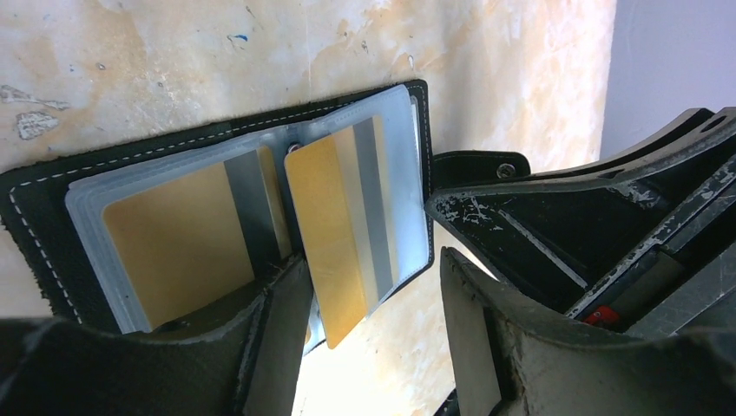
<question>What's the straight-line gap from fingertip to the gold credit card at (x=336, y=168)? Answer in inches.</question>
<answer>1.5</answer>
